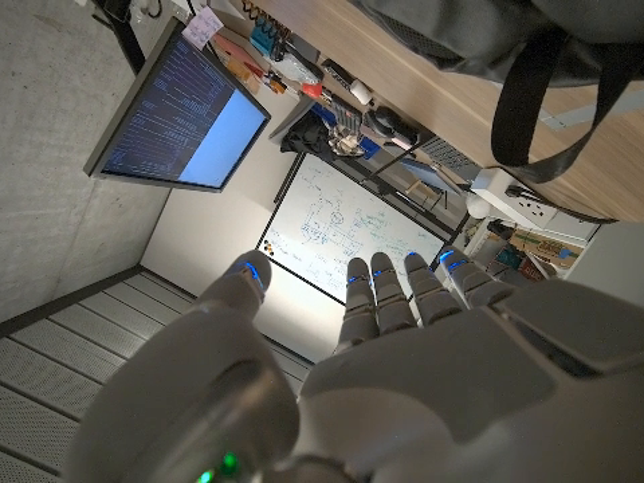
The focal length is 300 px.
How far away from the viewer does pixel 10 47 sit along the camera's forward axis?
103.8cm

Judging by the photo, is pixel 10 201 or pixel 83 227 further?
pixel 83 227

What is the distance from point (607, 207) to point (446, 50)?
0.38 meters

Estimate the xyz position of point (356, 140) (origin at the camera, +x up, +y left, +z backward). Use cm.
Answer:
(49.8, -19.0, -161.8)

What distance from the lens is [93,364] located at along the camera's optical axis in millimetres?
1564

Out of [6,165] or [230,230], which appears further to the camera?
[230,230]

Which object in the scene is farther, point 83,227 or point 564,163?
point 83,227

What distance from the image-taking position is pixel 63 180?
1.46 m

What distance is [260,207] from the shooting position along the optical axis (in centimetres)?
236.8

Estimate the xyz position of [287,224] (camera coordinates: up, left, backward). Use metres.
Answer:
(0.105, 0.235, -2.134)

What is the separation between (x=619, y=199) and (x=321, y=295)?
2167 mm

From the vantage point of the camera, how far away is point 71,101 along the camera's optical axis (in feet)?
4.31

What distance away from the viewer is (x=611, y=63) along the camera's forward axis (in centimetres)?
14.0

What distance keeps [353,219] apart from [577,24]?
6.496 ft

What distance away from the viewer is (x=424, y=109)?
1.699ft

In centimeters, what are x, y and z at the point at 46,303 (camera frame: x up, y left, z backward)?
(-32.4, 152.6, -173.8)

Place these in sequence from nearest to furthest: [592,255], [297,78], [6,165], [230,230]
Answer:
[297,78], [6,165], [592,255], [230,230]

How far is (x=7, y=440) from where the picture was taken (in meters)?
1.14

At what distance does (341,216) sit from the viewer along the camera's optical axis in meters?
2.11

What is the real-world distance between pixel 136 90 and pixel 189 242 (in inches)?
75.19

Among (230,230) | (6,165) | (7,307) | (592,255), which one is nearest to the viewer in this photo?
(6,165)

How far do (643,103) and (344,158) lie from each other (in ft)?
5.93

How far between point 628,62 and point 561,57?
5.0cm
